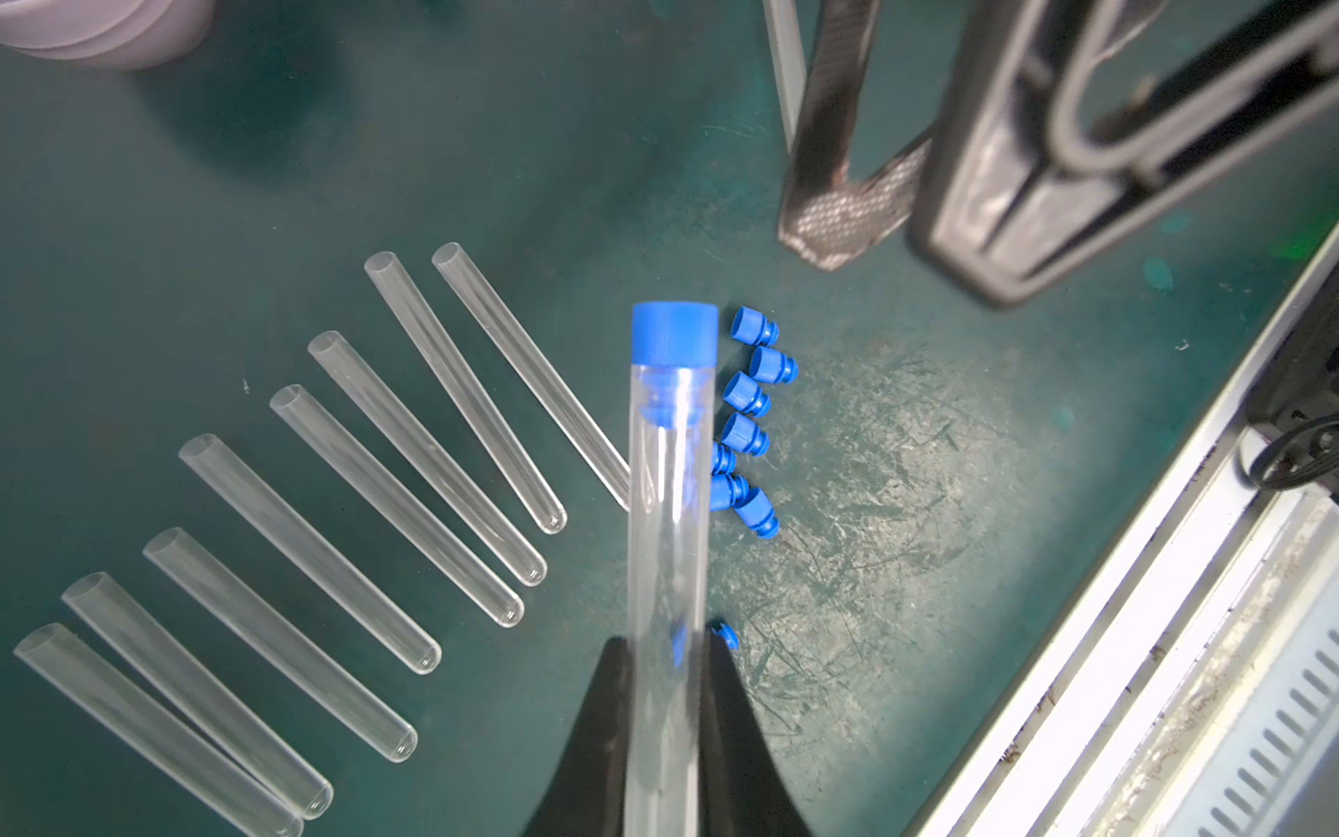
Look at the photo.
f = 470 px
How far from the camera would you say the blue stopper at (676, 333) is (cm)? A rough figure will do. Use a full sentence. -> From where the picture was taken, the blue stopper at (676, 333) is about 8 centimetres away.
